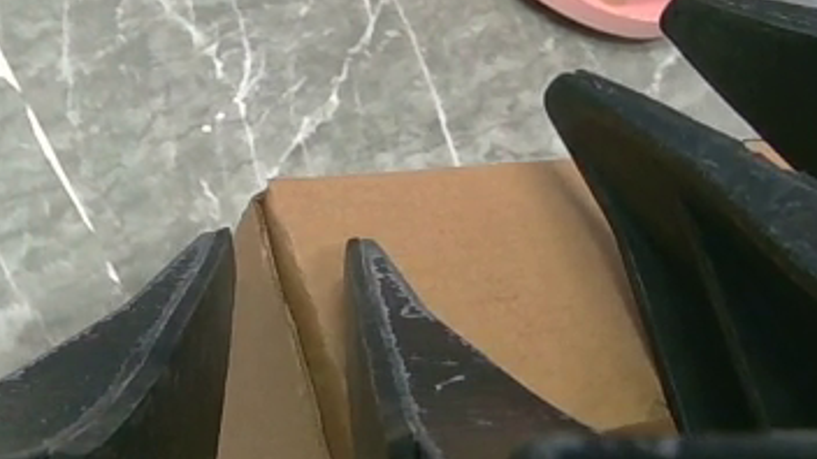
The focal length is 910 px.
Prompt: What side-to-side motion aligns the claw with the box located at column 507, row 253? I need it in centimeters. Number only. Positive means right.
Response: 4.0

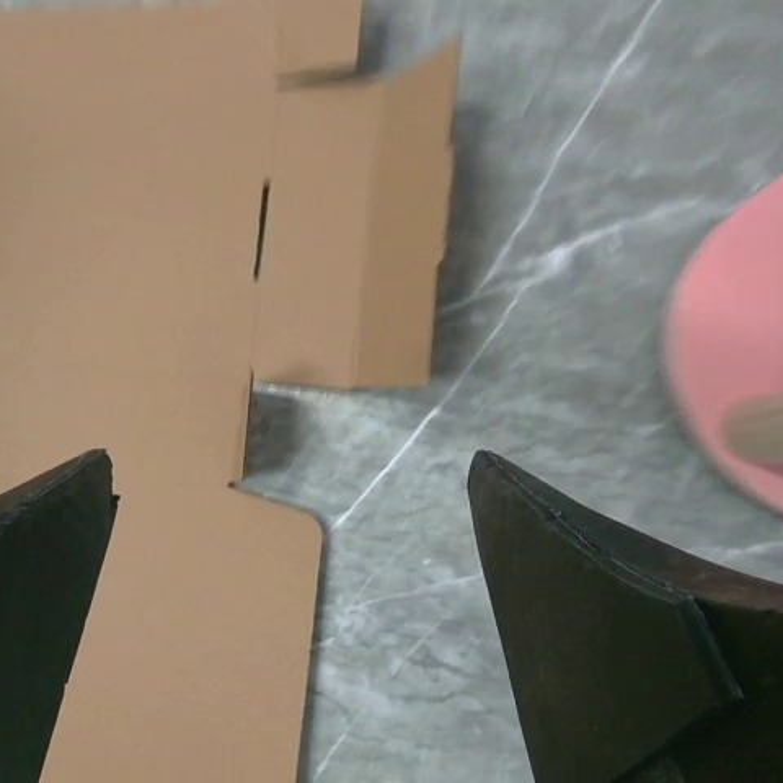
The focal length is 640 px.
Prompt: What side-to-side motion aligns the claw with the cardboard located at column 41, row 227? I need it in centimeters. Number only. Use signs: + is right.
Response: -17.2

